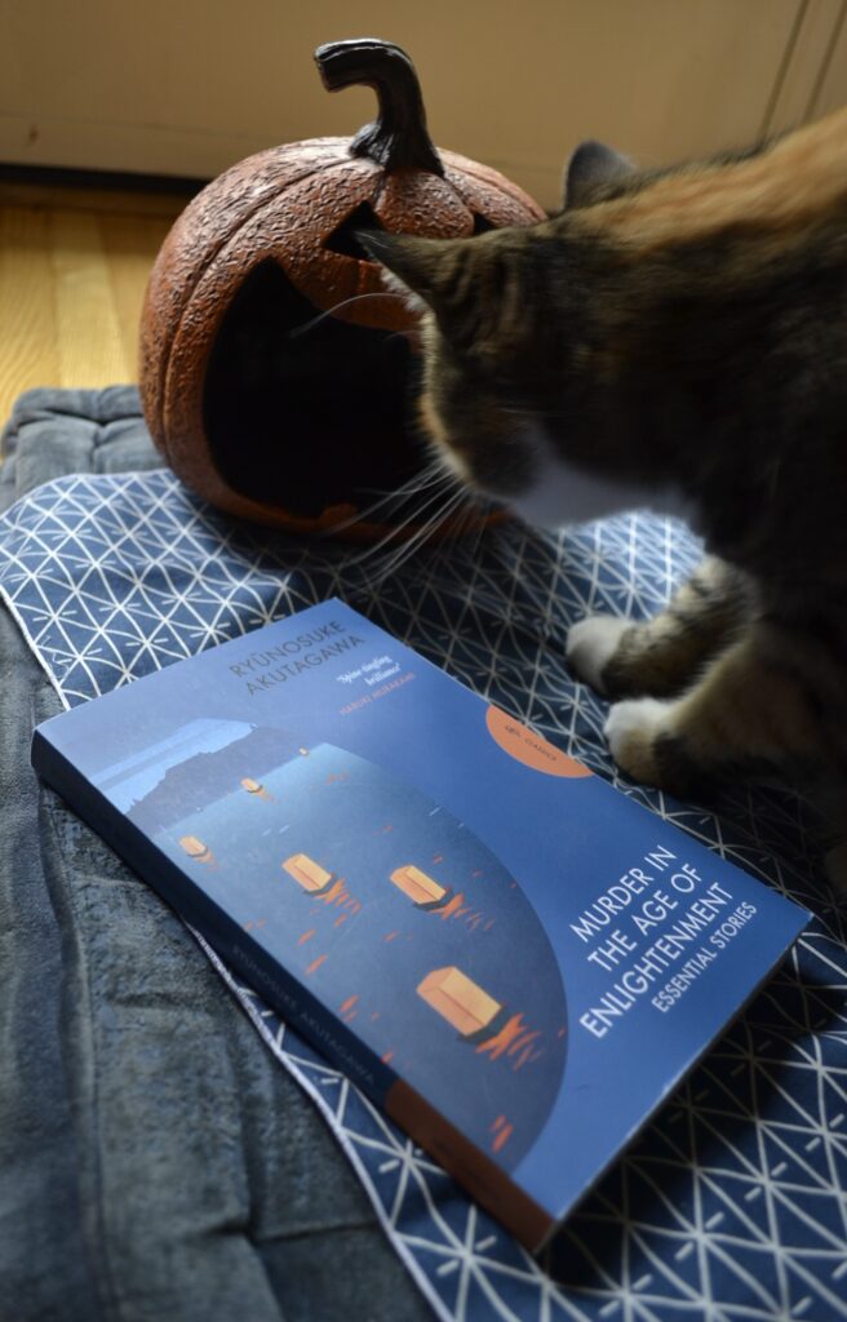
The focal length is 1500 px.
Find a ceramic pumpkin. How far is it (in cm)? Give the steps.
Pixel: (302, 314)
Edges: (231, 511), (402, 52)
Apparent size = √((402 - 231)² + (511 - 52)²) = 490 px
Actual size ≈ 16.3 cm
Depth = focal length × actual size / apparent size = 1500 × 16.3 / 490 = 49.9 cm
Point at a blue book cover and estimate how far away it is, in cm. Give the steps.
Pixel: (425, 896)
Edges: (118, 691), (683, 1070)
Apparent size = √((683 - 118)² + (1070 - 691)²) = 680 px
Actual size ≈ 18.2 cm
Depth = focal length × actual size / apparent size = 1500 × 18.2 / 680 = 40.1 cm
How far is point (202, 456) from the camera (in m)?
0.515
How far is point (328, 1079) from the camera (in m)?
0.370
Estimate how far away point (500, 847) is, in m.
0.416
